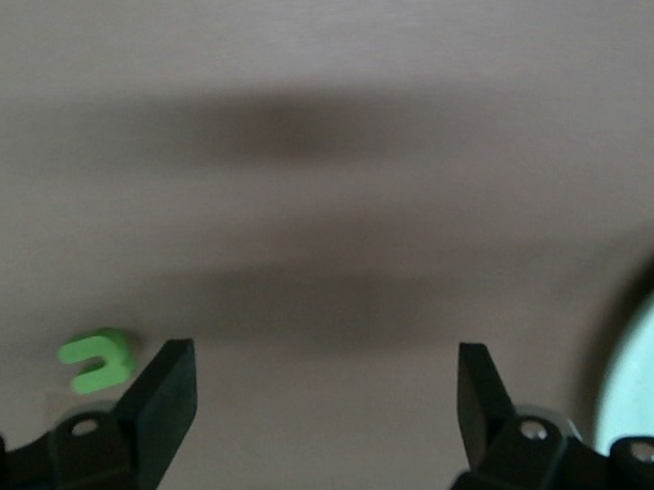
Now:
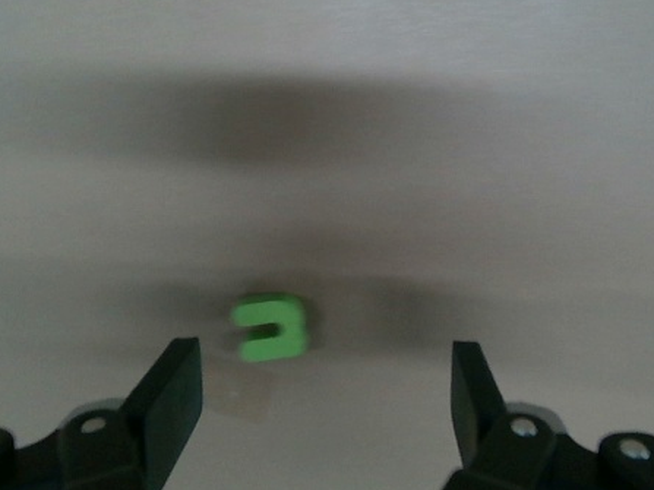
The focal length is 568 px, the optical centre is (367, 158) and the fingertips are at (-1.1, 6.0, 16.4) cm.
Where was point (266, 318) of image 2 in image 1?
[88, 353]
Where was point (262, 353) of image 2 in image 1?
[90, 385]
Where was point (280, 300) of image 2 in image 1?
[102, 335]
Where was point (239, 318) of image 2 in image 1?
[63, 356]
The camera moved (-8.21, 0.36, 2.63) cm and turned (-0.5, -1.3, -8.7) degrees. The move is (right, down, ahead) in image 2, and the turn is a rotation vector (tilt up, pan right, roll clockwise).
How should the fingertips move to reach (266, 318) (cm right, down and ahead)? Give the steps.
Match in image 1: (88, 353)
Lens distortion: small
With the camera's turn undone = (88, 353) rotated by (0.5, 1.3, 8.7) degrees = (79, 303)
Disparity in x = 79 − 266 = -187 px
Pixels from centre = 79 − 367 = -288 px
Depth = (focal length × move right − pixels from centre × move ahead) / disparity = (568 × (-8.21) − (-288) × 2.63) / (-187) = (-4663.28 − (-757.44)) / (-187) = -3905.84 / (-187) = 20.9 cm
Right of the camera = (x − centre x) × depth / focal length = (266 − 367) × 20.9 / 568 = -3.7 cm
Down from the camera = (y − centre y) × depth / focal length = (318 − 158) × 20.9 / 568 = 5.9 cm
Offset = (right, down, depth) − fingertips = (-3.7, 5.9, 20.9) − (-1.1, 6.0, 16.4) = (-2.6, -0.1, 4.5) cm
Between the fingers? no
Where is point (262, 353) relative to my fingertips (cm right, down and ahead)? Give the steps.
Match in image 1: (90, 385)
Lens distortion: small
With the camera's turn undone = (90, 385) rotated by (0.5, 1.3, 8.7) degrees = (76, 334)
Disparity in x = 76 − 262 = -186 px
Pixels from centre = 76 − 367 = -291 px
Depth = (focal length × move right − pixels from centre × move ahead) / disparity = (568 × (-8.21) − (-291) × 2.63) / (-186) = (-4663.28 − (-765.33)) / (-186) = -3897.95 / (-186) = 21.0 cm
Right of the camera = (x − centre x) × depth / focal length = (262 − 367) × 21.0 / 568 = -3.9 cm
Down from the camera = (y − centre y) × depth / focal length = (353 − 158) × 21.0 / 568 = 7.2 cm
Offset = (right, down, depth) − fingertips = (-3.9, 7.2, 21.0) − (-1.1, 6.0, 16.4) = (-2.8, 1.2, 4.6) cm
Between the fingers? no
